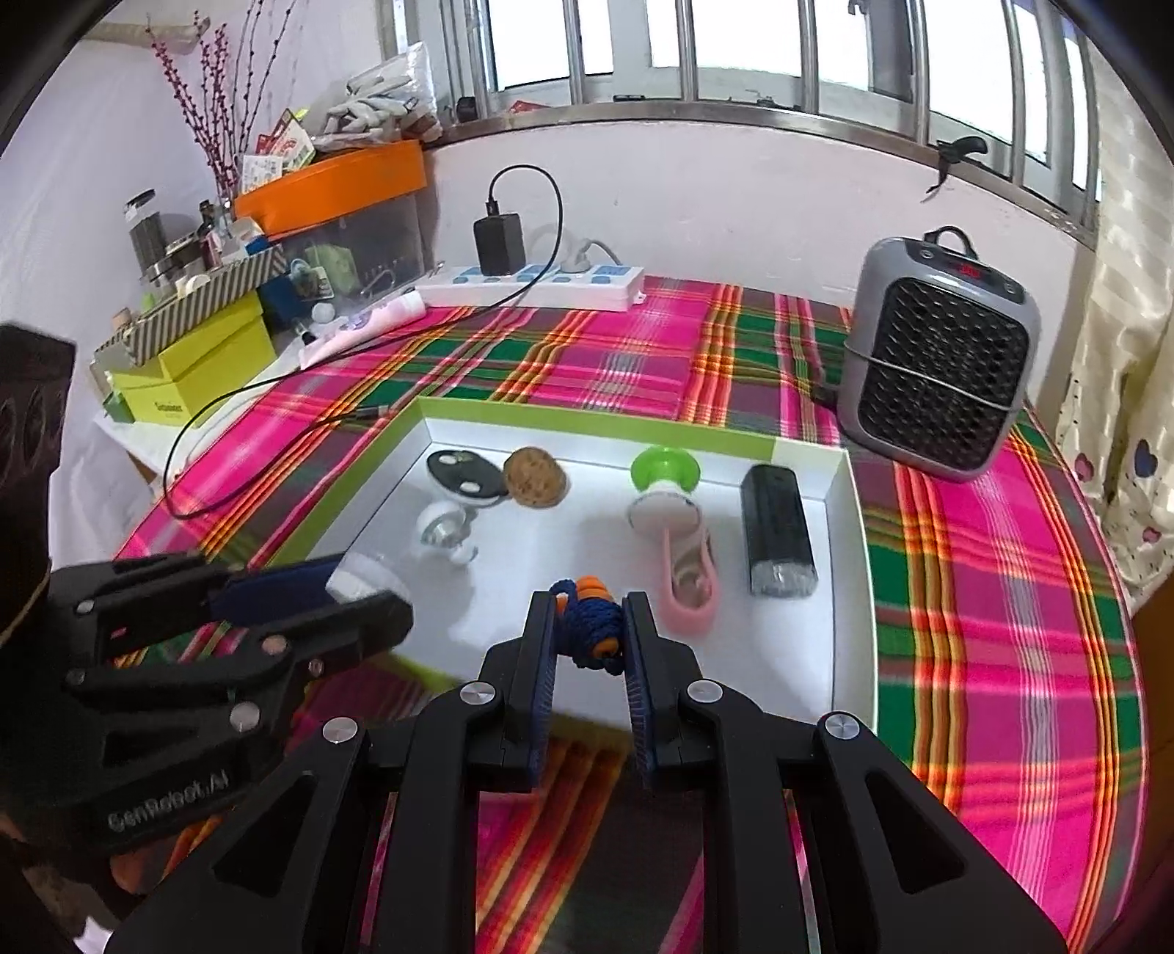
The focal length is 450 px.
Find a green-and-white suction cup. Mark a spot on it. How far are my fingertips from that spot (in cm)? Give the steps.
Where the fingertips would meet: at (588, 616), depth ≈ 12.9 cm
Green-and-white suction cup: at (666, 475), depth ≈ 20.0 cm
Forward = object depth − fingertip depth = 20.0 − 12.9 = 7.1 cm
Right of the fingertips ≈ 3.6 cm
Down from the fingertips ≈ -4.4 cm
Straight-line distance = √(forward² + right² + down²) = √(7.1² + 3.6² + (-4.4)²) = 9.1 cm
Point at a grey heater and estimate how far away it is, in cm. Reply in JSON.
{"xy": [939, 349], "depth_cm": 17.5}
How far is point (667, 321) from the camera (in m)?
0.386
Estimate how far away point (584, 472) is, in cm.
24.3
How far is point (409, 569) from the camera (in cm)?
20.4
